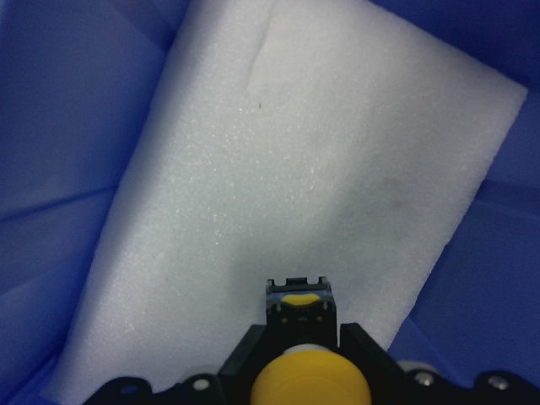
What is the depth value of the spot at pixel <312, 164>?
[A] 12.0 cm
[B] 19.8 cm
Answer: B
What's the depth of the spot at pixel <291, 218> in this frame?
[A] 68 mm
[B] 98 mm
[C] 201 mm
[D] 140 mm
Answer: C
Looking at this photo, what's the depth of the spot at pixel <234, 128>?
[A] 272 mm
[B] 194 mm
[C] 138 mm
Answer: B
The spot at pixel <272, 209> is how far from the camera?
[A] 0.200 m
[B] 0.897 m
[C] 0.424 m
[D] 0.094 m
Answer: A
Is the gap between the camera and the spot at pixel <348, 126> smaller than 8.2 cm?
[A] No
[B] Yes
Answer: A
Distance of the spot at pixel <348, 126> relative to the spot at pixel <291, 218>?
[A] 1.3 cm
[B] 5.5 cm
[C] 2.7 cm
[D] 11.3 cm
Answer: B
